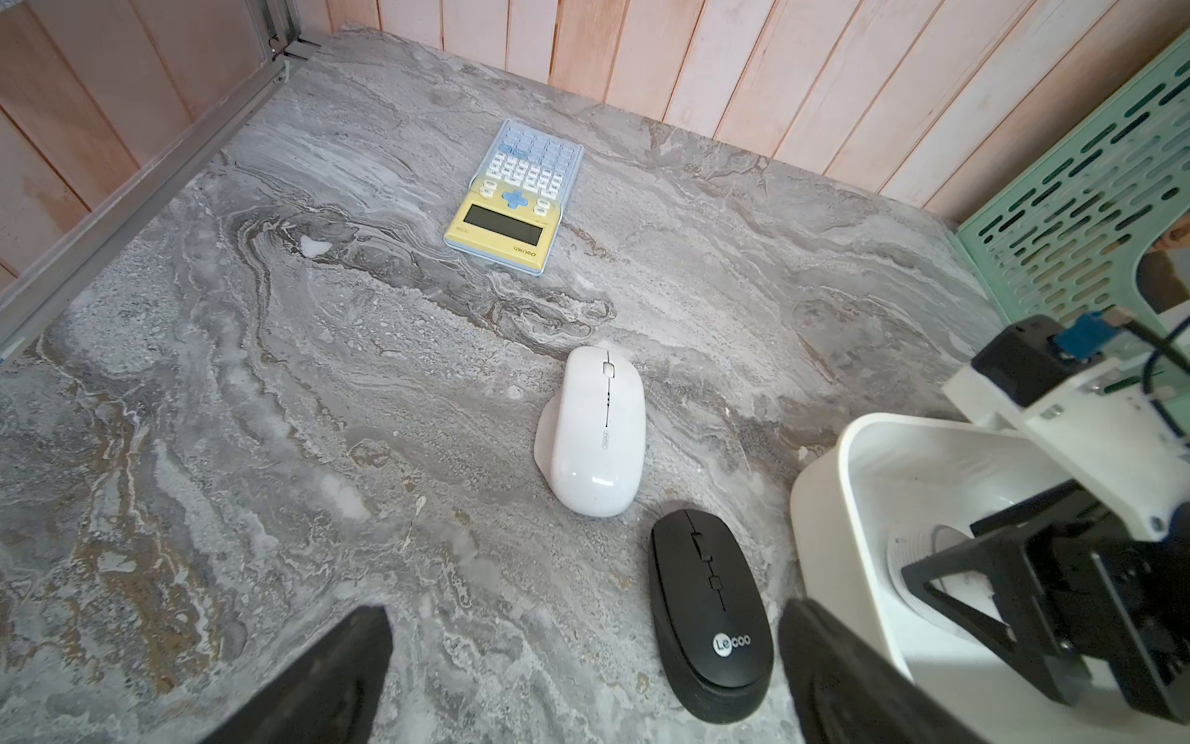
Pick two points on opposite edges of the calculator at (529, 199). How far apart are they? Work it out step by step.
True size ≈ 8.0 cm
Edges: (472, 179), (563, 212)
Size in the image = √((563 − 472)² + (212 − 179)²) = 97 px
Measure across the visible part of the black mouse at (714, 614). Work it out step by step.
True size ≈ 5.9 cm
Edges: (654, 626), (763, 605)
Size in the image = √((763 − 654)² + (626 − 605)²) = 111 px
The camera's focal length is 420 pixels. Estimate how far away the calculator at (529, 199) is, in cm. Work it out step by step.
Distance = focal length × true size ÷ size in the image = 420 × 8.0 ÷ 97 = 34.6 cm
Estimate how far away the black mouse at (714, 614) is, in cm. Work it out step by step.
Distance = focal length × true size ÷ size in the image = 420 × 5.9 ÷ 111 = 22.3 cm
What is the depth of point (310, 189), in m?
0.325
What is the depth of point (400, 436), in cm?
24.9
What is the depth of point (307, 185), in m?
0.326
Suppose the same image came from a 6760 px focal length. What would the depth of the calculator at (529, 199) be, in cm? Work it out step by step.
Distance = focal length × true size ÷ size in the image = 6760 × 8.0 ÷ 97 = 557.5 cm
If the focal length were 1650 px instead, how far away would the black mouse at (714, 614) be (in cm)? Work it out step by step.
Distance = focal length × true size ÷ size in the image = 1650 × 5.9 ÷ 111 = 87.7 cm
